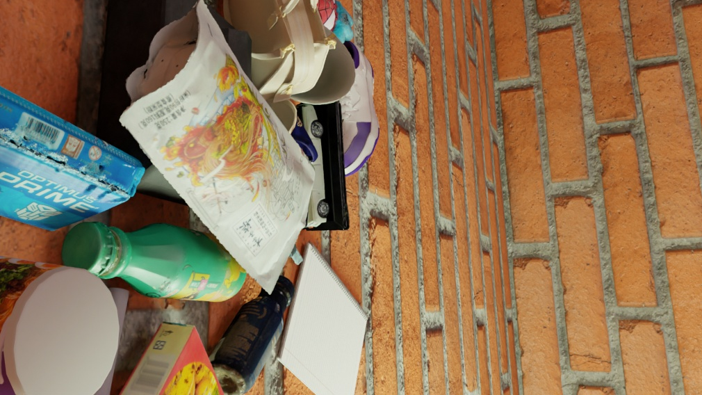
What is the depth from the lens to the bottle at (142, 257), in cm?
58.5
